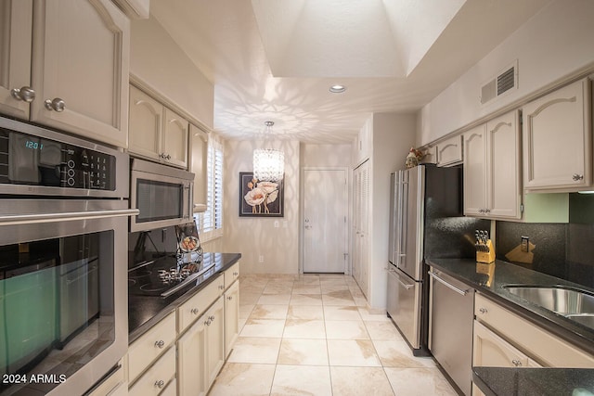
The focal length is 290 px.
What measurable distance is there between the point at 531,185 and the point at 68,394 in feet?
7.69

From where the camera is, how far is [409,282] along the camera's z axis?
9.29 feet

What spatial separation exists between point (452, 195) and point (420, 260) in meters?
0.66

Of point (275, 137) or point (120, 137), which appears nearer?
point (120, 137)

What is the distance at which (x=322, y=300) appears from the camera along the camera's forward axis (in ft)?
13.5

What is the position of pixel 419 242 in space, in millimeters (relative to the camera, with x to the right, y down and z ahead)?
(1124, 407, 2684)

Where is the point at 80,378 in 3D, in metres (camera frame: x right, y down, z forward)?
(-0.57, 0.48, 0.77)

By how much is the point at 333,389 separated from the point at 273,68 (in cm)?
258

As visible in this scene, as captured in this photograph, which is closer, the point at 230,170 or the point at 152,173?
the point at 152,173

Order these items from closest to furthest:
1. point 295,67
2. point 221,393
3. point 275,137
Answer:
1. point 221,393
2. point 295,67
3. point 275,137

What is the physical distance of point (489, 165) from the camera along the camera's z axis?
2211 millimetres

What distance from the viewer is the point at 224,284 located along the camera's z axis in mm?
2312

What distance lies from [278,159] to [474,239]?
2.47 metres

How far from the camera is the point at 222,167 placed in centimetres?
527

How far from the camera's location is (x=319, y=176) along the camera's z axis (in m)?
5.55

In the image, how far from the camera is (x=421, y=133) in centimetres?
343

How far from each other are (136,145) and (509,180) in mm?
2374

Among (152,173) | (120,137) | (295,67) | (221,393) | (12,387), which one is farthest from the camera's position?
(295,67)

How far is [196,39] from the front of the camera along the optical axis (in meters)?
2.05

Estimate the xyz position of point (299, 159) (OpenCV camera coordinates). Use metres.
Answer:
(0.04, -0.70, 5.38)

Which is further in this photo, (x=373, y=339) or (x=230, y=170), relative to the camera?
(x=230, y=170)

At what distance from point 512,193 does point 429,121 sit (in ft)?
4.85

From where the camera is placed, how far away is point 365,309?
3799 mm
